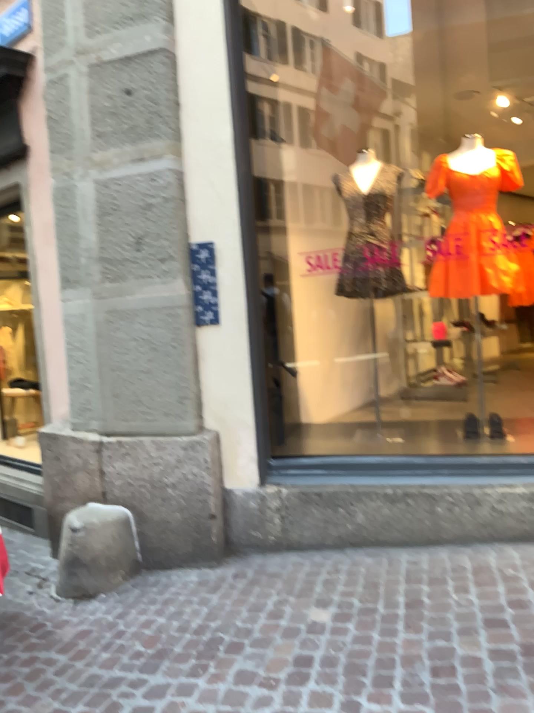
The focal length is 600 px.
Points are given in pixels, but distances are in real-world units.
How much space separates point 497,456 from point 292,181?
234cm

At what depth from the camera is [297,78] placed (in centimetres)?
426

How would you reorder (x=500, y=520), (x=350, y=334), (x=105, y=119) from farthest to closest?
(x=350, y=334)
(x=105, y=119)
(x=500, y=520)

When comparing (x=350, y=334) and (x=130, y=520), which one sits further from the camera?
(x=350, y=334)

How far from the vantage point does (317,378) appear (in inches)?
180

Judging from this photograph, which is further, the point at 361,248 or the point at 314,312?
the point at 314,312

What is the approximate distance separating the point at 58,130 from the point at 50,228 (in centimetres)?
66

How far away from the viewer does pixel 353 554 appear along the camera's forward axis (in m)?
3.13

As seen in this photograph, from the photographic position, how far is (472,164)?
3.36 m

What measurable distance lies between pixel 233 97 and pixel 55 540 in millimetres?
2853

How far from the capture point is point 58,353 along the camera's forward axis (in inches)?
151

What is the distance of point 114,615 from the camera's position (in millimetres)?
2818

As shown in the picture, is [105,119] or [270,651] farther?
[105,119]

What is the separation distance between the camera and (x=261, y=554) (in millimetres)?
3273

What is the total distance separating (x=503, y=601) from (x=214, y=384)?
1.77 m

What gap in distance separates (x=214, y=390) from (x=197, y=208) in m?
1.00

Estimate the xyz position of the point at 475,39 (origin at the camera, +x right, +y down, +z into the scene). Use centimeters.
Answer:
(134, -204, 385)

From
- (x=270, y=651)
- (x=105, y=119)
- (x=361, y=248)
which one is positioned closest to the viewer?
(x=270, y=651)

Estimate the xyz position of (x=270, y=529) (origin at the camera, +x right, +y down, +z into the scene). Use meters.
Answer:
(0.01, 0.97, 3.32)

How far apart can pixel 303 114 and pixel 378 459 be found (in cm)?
260

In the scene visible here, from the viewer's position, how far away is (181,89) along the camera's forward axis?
3.14 metres

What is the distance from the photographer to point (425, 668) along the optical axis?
214cm

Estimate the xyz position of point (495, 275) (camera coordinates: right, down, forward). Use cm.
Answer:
(127, -44, 332)
